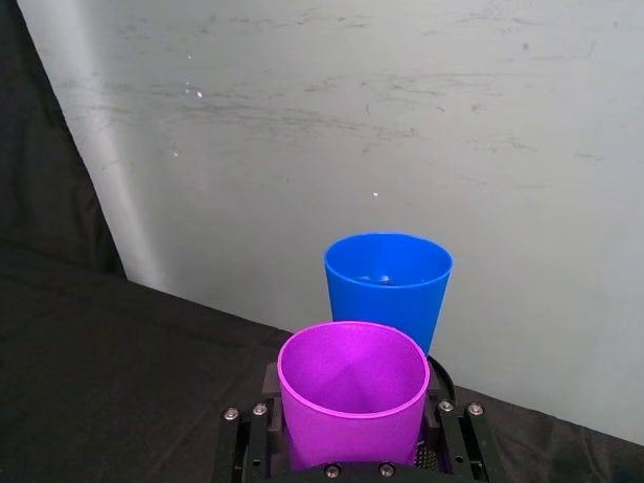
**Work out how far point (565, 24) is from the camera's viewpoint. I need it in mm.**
449

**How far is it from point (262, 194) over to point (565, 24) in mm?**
500

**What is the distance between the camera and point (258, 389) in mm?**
359

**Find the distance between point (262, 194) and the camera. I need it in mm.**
745

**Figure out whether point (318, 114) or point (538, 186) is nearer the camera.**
point (538, 186)

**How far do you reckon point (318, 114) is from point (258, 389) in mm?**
421

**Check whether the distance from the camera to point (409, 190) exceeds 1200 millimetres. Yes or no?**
No.

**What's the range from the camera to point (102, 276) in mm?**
537

